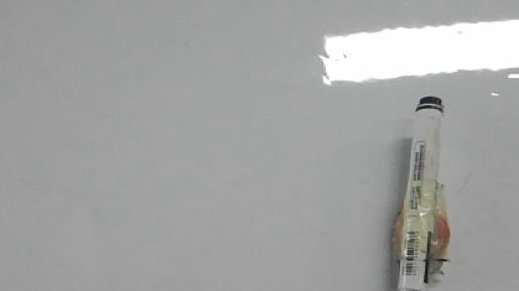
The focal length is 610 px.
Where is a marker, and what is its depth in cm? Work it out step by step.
Position in the image: (419, 227)
Edges: (403, 217), (436, 221)
Span in pixels = sqrt((436 - 403)^2 + (221 - 217)^2) = 33 px
Actual span ≈ 1.7 cm
Distance = focal length * actual span / span in pixels = 610 * 1.7 / 33 = 31.4 cm
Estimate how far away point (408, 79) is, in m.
0.383
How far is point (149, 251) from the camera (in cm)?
35.2
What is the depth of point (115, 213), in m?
0.361
